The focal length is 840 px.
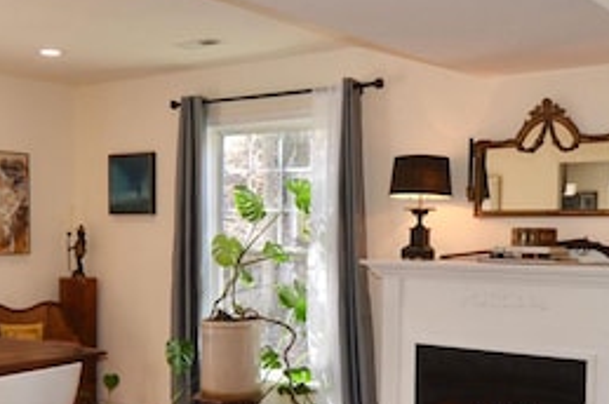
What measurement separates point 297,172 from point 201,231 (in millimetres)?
778

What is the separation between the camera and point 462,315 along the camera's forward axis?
161 inches

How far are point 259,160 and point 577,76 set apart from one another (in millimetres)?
2108

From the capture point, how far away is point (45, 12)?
14.0ft

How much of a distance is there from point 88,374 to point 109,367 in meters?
0.39

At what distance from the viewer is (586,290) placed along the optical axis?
375 cm

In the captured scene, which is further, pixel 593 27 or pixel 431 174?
pixel 431 174

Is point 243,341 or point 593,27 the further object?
point 243,341

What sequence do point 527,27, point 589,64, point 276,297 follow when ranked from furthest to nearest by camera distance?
point 276,297
point 589,64
point 527,27

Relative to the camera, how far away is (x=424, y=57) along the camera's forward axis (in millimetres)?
3922

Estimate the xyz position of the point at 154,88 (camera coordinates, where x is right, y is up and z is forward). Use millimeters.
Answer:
(-1068, 794, 6014)

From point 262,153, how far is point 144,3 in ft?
5.37

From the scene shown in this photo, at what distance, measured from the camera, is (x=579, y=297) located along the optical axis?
3768 mm

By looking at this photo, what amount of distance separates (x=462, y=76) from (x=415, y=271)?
1.13m

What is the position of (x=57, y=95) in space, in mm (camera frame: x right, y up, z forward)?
(-1864, 794, 6381)

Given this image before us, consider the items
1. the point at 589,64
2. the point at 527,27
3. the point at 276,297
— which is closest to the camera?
the point at 527,27

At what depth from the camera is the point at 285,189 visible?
17.6ft

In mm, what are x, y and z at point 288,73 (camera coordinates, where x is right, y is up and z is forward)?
(-107, 785, 5331)

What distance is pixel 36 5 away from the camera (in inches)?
163

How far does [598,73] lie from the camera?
419cm

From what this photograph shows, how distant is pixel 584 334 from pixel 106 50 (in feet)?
10.6

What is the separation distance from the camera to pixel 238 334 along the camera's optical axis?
4.83m

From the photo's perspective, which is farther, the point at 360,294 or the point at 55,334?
the point at 55,334
